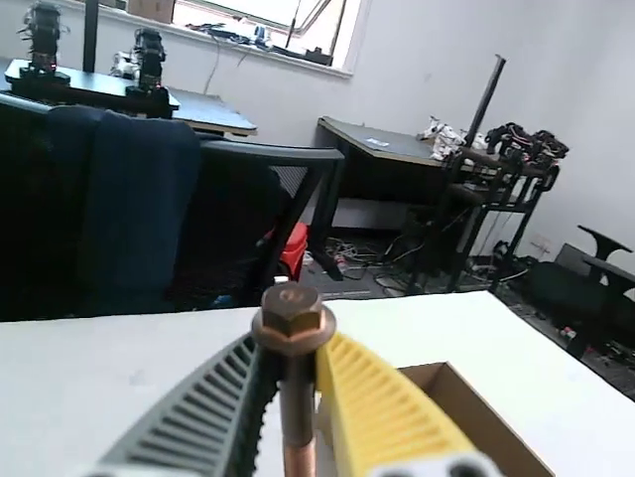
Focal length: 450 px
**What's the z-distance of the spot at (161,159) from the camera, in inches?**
20.6in

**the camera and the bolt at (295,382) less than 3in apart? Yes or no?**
No

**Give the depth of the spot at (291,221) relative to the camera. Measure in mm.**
832mm

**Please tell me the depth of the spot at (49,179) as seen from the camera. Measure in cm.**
52.8cm

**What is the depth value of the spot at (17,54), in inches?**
69.7in

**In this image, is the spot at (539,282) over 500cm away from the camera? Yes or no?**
No

